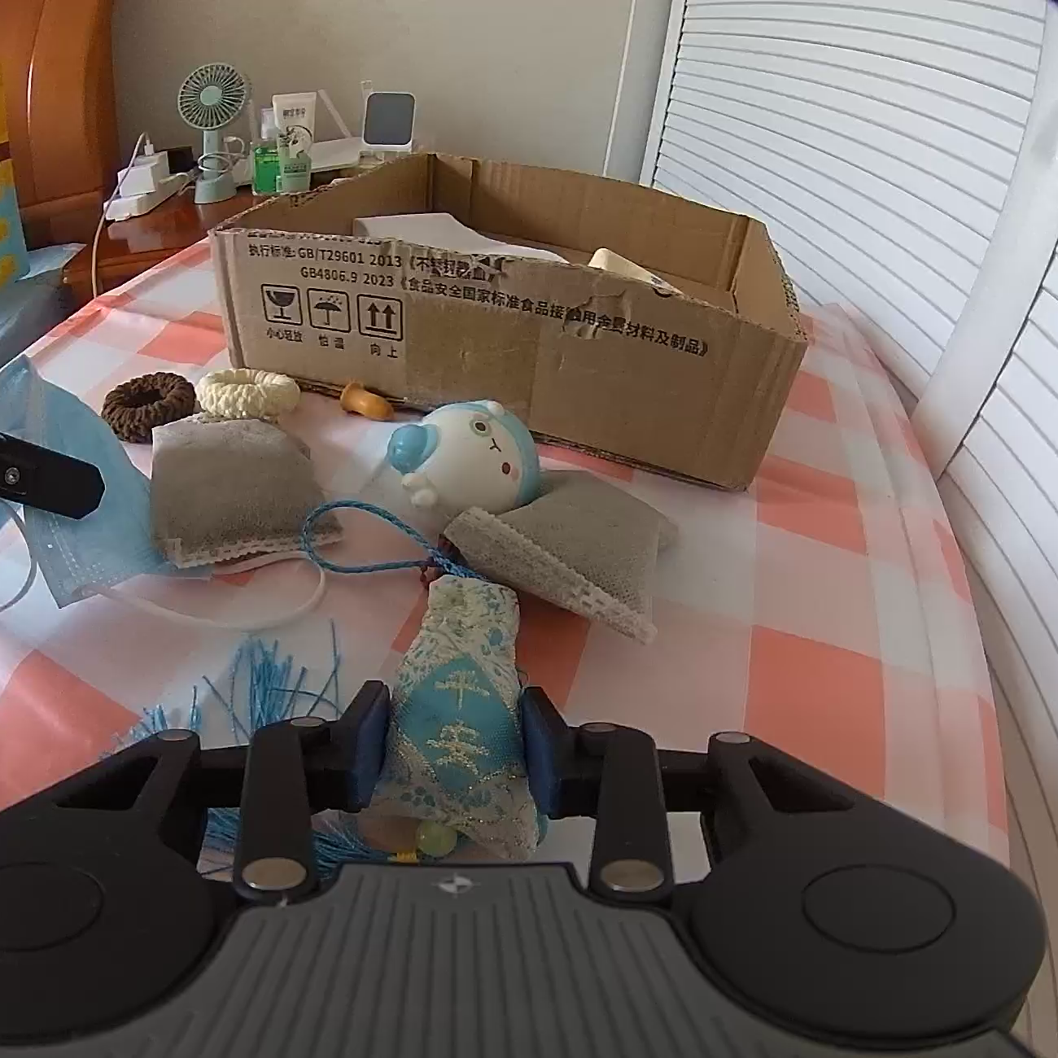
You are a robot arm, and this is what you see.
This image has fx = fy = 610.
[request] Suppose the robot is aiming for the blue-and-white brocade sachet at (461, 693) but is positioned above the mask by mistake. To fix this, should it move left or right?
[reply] right
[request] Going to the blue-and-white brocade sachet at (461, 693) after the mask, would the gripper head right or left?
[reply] right
